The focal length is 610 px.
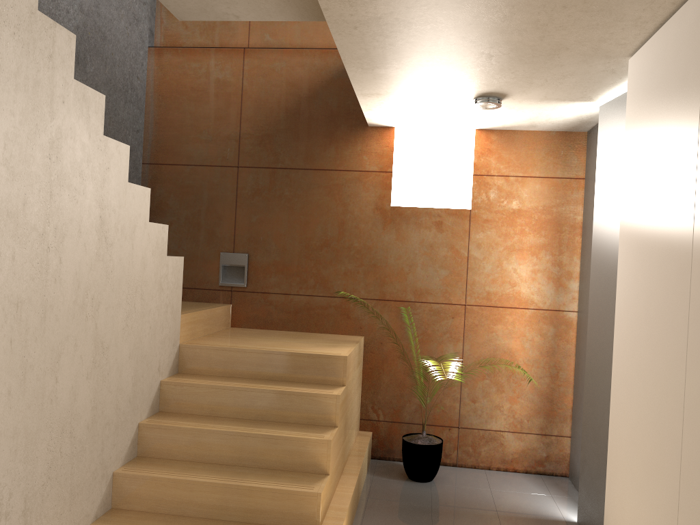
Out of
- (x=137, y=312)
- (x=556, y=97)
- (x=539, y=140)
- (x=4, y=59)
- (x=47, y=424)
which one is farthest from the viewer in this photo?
(x=539, y=140)

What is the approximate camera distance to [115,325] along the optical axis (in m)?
2.95

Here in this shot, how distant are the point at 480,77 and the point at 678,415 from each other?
1988 millimetres

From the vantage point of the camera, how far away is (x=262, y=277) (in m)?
4.71

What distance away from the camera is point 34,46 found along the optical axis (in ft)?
7.38

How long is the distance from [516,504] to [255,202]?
284cm

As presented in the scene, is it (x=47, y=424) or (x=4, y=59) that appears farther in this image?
(x=47, y=424)

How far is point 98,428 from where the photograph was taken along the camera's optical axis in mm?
2845

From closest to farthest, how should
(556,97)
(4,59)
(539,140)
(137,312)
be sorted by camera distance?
(4,59) < (137,312) < (556,97) < (539,140)

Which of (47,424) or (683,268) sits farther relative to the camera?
(47,424)

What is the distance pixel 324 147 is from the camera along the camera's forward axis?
4659 mm

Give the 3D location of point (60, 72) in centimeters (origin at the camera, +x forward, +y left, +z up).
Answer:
(241, 115, 76)

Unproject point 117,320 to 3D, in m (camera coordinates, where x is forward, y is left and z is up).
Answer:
(2.98, 1.14, -0.29)

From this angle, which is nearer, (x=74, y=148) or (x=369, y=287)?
(x=74, y=148)

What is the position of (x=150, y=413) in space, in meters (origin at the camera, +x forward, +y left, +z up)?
(3.40, 1.12, -0.85)

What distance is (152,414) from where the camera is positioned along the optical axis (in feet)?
11.2

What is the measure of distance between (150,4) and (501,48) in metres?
3.22

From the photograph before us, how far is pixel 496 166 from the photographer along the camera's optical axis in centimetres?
450

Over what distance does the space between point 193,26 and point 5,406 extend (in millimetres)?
3631

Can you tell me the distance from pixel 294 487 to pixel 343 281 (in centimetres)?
196

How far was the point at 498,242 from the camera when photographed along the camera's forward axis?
4493 millimetres

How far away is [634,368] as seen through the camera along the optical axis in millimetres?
2561

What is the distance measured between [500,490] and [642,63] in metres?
2.82
